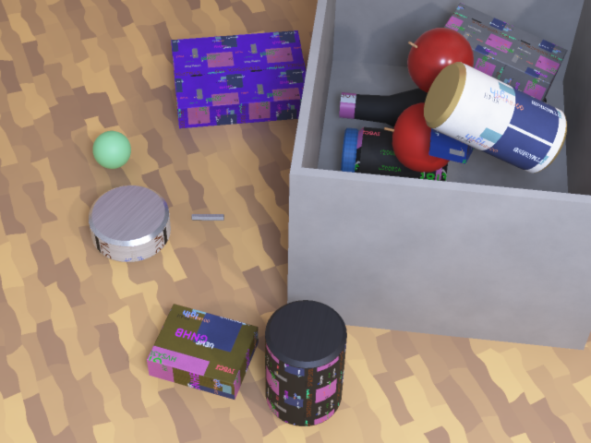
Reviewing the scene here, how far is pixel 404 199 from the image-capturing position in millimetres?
1021

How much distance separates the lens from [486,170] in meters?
1.314

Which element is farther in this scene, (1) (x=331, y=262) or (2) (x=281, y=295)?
(2) (x=281, y=295)

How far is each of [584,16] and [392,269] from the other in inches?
16.23

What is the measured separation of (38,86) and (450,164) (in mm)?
502

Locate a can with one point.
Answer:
[495, 117]

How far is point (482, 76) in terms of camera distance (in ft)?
3.467

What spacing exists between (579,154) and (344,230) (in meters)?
0.328

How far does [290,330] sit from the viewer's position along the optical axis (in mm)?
1039

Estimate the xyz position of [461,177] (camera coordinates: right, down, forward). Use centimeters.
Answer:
(18.7, -4.9, 130.6)

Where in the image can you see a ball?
(112, 149)

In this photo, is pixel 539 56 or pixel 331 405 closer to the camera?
pixel 331 405

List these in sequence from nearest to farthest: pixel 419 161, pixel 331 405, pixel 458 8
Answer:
pixel 331 405
pixel 419 161
pixel 458 8

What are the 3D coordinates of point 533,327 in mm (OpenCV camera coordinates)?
(235, 104, 1143)

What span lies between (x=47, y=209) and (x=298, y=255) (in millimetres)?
328

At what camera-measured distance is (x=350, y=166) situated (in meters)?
1.256

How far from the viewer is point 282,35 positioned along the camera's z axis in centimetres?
140.9

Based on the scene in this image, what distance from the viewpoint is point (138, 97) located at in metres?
1.385

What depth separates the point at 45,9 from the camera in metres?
1.485
